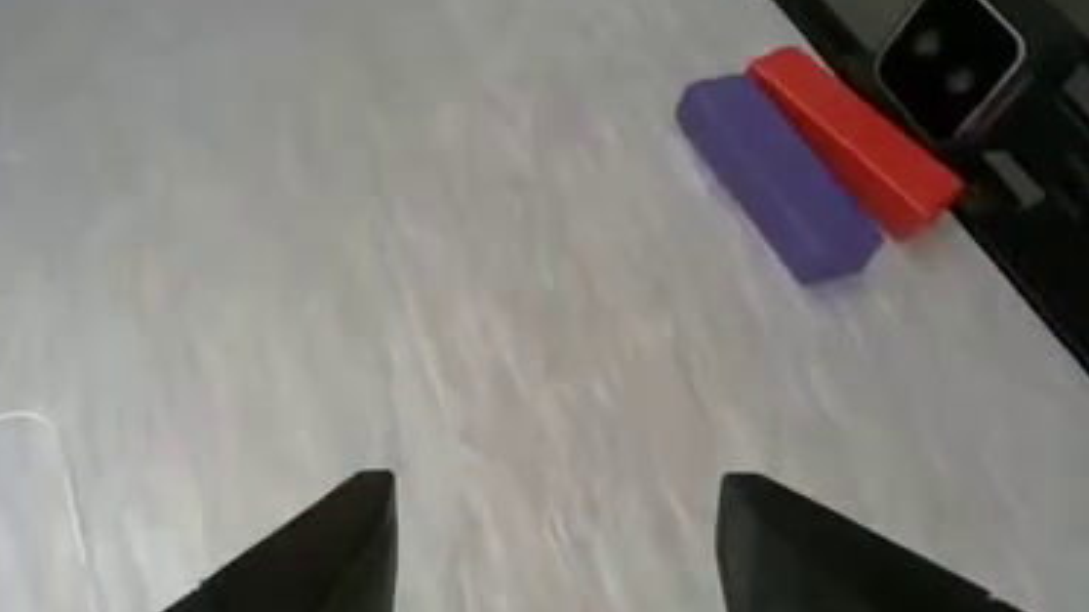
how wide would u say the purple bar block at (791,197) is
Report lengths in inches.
about 1.1in
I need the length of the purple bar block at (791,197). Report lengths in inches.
about 3.1in
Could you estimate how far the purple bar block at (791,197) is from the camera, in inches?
about 10.9in
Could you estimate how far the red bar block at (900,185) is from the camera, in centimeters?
about 28.7cm
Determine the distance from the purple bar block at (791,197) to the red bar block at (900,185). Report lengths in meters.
about 0.038m
